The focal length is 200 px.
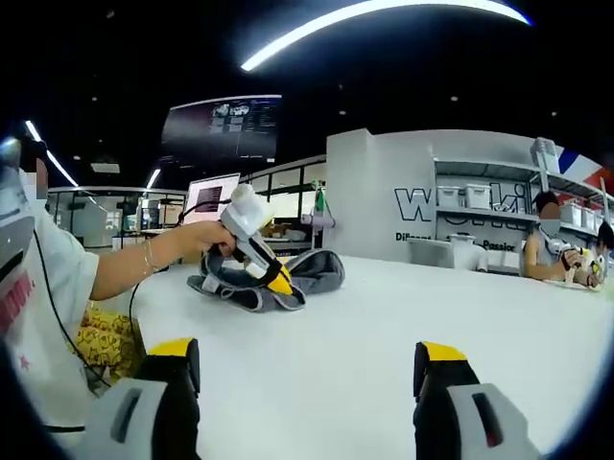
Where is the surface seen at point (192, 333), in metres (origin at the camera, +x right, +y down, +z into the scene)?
(-0.158, 0.118, 0.226)

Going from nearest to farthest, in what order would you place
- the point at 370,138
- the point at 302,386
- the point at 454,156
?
1. the point at 302,386
2. the point at 454,156
3. the point at 370,138

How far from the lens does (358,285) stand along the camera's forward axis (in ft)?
1.819

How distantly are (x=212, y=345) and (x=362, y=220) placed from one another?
9.117ft

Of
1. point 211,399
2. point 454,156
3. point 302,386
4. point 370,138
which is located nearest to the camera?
point 211,399

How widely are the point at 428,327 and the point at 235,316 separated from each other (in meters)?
0.317

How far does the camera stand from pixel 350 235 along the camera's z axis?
2.893m

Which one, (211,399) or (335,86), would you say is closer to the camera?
(211,399)

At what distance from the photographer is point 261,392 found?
142mm

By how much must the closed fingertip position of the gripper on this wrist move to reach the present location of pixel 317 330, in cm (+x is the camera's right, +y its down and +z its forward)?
(0.2, 6.7, 15.1)

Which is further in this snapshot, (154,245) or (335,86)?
(335,86)

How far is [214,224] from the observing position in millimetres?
307

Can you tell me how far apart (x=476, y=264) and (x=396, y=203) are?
1617 millimetres

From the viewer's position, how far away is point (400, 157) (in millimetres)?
2537

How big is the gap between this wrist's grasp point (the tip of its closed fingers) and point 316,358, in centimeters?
10.6

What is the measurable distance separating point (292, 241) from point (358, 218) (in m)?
1.000

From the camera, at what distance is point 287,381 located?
0.528ft

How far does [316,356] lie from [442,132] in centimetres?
327.2

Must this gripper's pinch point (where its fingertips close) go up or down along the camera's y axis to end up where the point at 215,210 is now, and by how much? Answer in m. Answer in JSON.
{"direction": "up", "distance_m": 0.210}

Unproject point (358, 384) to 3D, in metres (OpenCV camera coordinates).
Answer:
(0.049, 0.133, 0.157)

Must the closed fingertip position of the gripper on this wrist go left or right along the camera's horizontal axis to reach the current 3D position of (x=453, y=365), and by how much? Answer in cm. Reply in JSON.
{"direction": "right", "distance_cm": 5.5}

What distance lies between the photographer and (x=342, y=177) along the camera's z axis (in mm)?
2916

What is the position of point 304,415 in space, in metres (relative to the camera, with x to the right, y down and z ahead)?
(-0.002, 0.133, 0.118)

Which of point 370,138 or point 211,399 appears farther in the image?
point 370,138

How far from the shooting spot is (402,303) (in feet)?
1.301

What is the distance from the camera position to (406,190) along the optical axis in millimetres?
2526

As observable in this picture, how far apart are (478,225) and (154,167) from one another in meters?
6.924
